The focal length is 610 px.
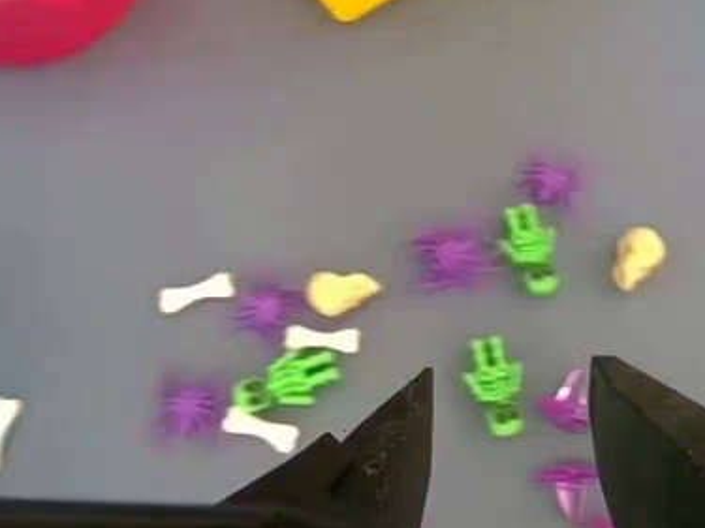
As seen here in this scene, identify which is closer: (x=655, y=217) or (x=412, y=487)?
(x=412, y=487)

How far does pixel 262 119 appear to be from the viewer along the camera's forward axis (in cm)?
24.9

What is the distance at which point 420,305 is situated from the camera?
223 millimetres

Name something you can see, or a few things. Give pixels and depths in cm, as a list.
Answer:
- Halloween decoration (343, 294): 21.6 cm
- green trinket (491, 384): 20.4 cm

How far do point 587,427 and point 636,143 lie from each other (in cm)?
11.7

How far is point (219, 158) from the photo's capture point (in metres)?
0.24

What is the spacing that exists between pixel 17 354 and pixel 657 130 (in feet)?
0.84

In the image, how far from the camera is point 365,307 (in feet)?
0.74

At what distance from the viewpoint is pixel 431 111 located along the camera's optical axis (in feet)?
0.81

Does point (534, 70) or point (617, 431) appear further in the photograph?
point (534, 70)

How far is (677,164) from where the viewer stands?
23.3cm

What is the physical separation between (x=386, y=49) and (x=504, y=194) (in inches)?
3.12

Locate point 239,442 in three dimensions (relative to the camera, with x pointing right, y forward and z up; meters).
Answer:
(-0.038, 0.214, -0.061)

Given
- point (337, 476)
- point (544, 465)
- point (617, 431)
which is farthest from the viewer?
point (544, 465)

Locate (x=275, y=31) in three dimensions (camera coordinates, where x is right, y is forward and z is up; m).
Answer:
(-0.031, 0.261, 0.096)

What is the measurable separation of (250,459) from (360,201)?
101mm

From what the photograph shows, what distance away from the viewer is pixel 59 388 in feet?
0.73

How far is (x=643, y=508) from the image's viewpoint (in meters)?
0.07
